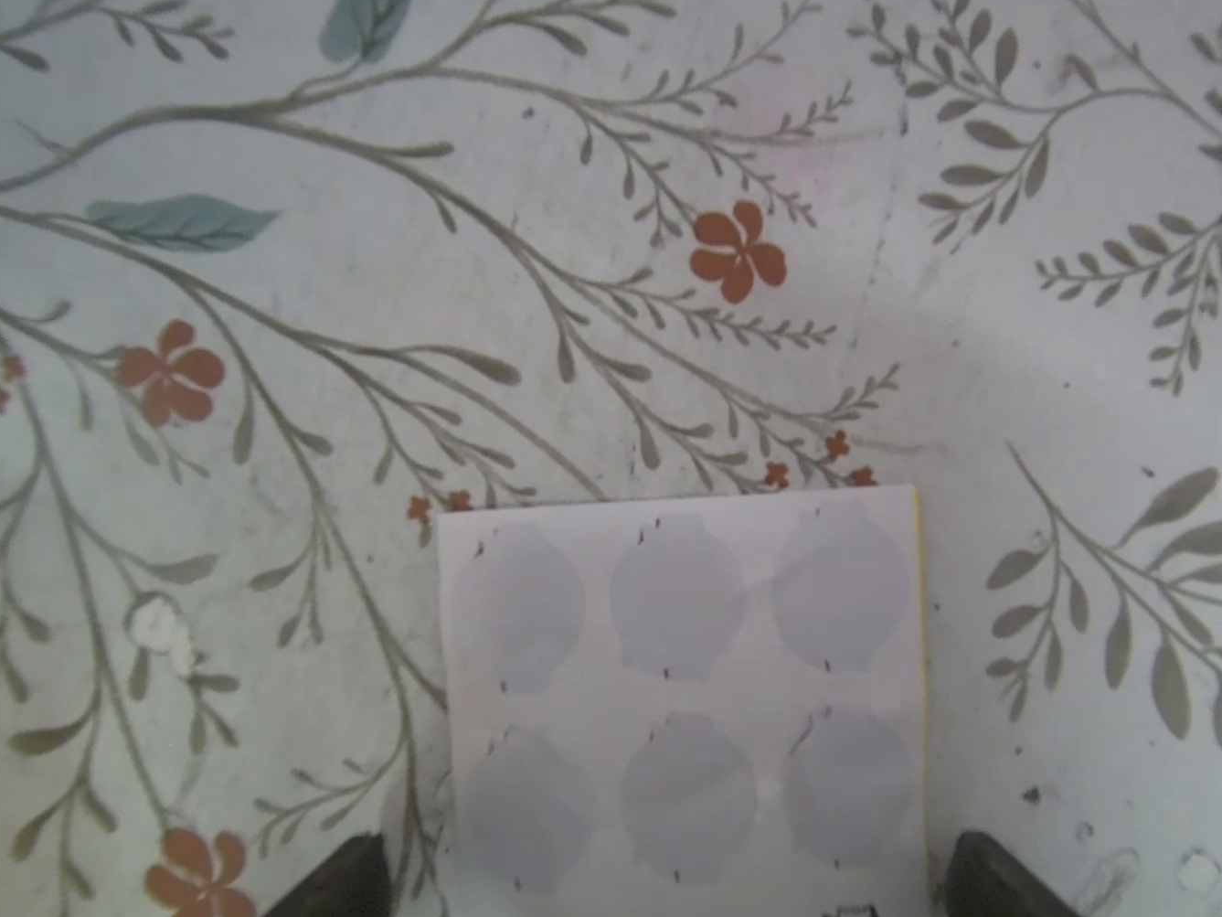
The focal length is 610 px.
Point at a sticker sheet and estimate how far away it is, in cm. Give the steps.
Pixel: (683, 698)
Edge pixels: (454, 804), (925, 778)
Span in the image = √((925 - 454)² + (804 - 778)²) = 472 px
Real span ≈ 7.3 cm
Depth = focal length · real span / span in the image = 610 · 7.3 / 472 = 9.4 cm
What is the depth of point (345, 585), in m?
0.10
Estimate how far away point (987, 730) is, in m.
0.09
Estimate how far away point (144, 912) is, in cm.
9.7
